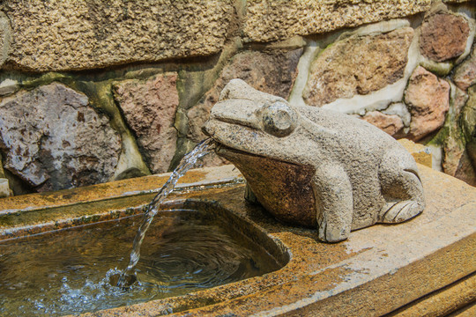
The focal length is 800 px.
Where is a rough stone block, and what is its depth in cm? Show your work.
Position in the image: (358, 66)
Edge pixels: (302, 93), (412, 36)
Apparent size = √((412 − 302)² + (93 − 36)²) = 124 px
Physical size ≈ 26.3 cm
Depth = focal length × physical size ÷ apparent size = 800 × 26.3 ÷ 124 = 169.7 cm
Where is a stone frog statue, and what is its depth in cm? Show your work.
Position in the image: (315, 164)
Edge pixels: (211, 116), (420, 211)
Apparent size = √((420 − 211)² + (211 − 116)²) = 230 px
Physical size ≈ 35.1 cm
Depth = focal length × physical size ÷ apparent size = 800 × 35.1 ÷ 230 = 122.1 cm
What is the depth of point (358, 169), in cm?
123.6
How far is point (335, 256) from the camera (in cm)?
118.2
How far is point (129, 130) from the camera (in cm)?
155.1
